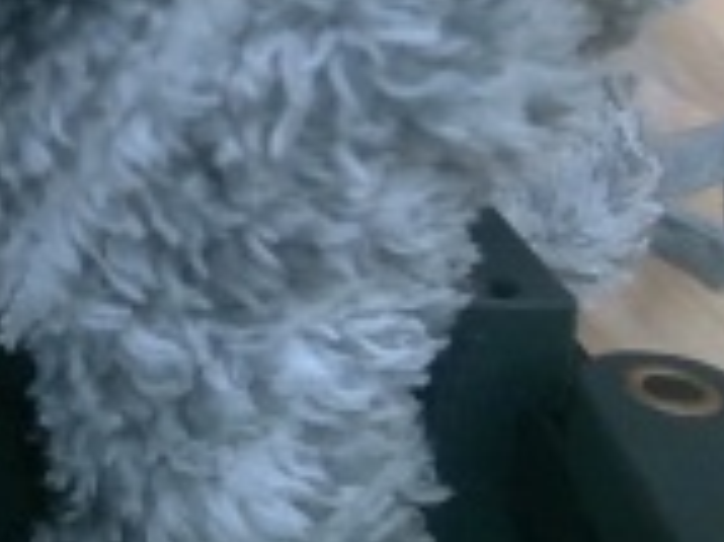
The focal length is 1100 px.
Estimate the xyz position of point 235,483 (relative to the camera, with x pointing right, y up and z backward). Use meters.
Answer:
(-0.009, -0.014, -0.074)

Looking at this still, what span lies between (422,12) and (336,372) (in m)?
0.024

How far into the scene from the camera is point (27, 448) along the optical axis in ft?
0.251

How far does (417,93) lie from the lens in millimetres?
69

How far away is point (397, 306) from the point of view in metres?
0.076

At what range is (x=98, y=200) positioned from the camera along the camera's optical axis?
70mm

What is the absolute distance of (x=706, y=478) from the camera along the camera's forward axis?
72 mm

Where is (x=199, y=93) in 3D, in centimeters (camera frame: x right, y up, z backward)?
(-1.0, 1.1, -6.8)

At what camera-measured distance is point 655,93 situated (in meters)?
0.201

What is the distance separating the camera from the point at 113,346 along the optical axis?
7.2 centimetres

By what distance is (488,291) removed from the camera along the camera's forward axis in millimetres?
81

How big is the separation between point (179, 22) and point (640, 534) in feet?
0.131

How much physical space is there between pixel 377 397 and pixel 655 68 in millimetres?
142

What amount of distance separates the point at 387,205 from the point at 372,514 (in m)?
0.021

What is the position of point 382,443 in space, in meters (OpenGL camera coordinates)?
(0.001, -0.011, -0.077)

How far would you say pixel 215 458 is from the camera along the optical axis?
0.243 ft

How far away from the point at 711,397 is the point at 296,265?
2.9 cm
